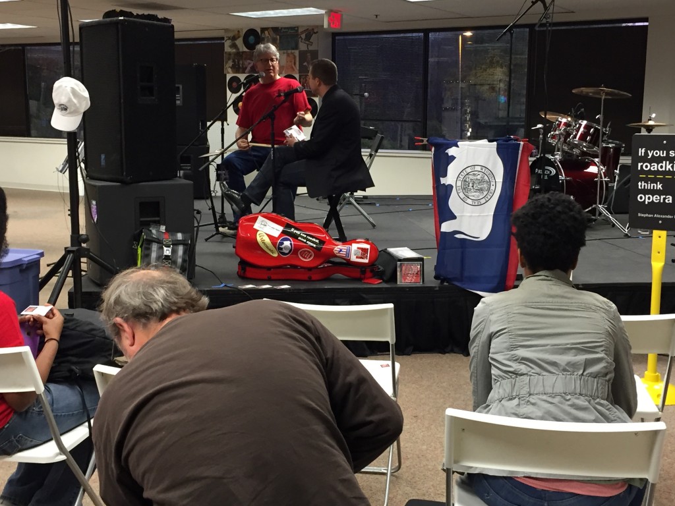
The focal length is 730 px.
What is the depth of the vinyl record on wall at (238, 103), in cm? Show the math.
Edge pixels: (241, 93), (235, 114)
Physical size across the line of sight ≈ 26.0 cm
Size in the image = √((241 − 235)² + (114 − 93)²) = 22 px
Depth = focal length × physical size / size in the image = 730 × 26.0 / 22 = 862.7 cm
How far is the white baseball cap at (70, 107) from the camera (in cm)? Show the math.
Edge pixels: (69, 77), (69, 132)
Physical size across the line of sight ≈ 26.3 cm
Size in the image = 132 − 77 = 55 px
Depth = focal length × physical size / size in the image = 730 × 26.3 / 55 = 349.1 cm
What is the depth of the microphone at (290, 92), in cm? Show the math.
Edge pixels: (277, 95), (304, 89)
Physical size across the line of sight ≈ 17.4 cm
Size in the image = √((304 − 277)² + (95 − 89)²) = 28 px
Depth = focal length × physical size / size in the image = 730 × 17.4 / 28 = 453.6 cm
